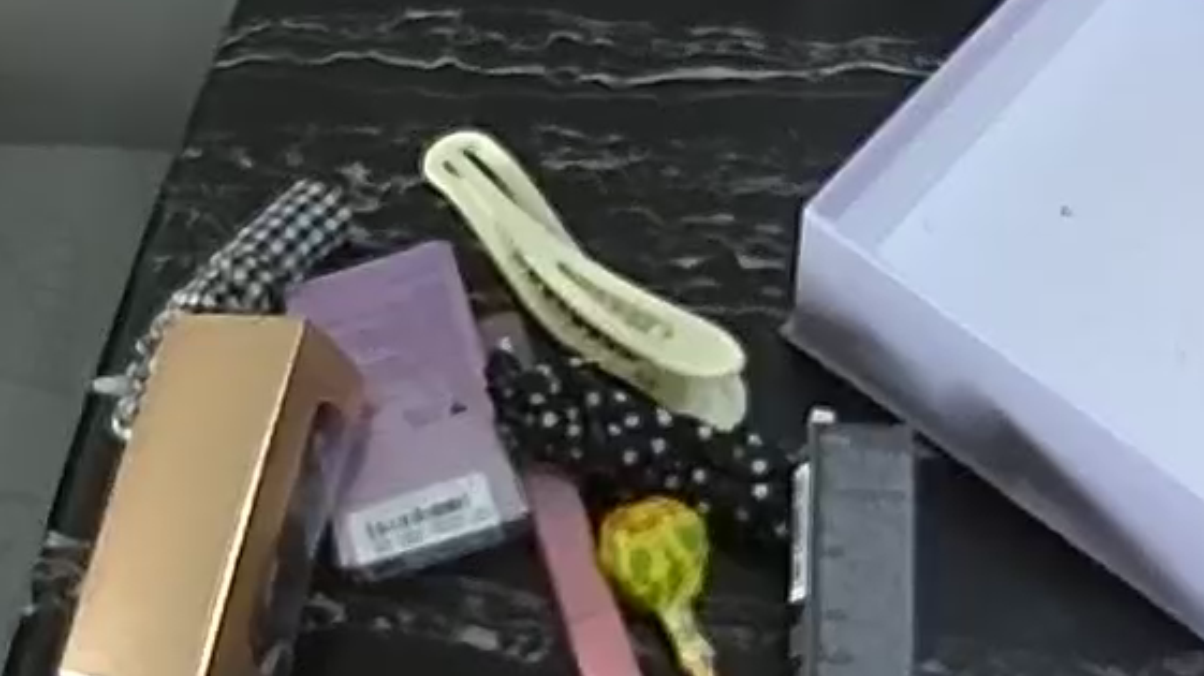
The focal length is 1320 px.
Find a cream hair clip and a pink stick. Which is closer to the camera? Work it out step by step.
Cream hair clip: at (580, 282), depth ≈ 36.1 cm
Pink stick: at (602, 636), depth ≈ 31.8 cm
Comparison: 31.8 < 36.1
Closer to the camera: pink stick
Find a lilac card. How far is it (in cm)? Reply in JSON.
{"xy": [402, 421], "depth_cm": 34.6}
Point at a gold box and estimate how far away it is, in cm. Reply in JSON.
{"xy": [198, 524], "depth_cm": 30.1}
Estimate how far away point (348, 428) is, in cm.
33.6
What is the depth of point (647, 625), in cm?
32.9
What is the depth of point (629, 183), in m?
0.40
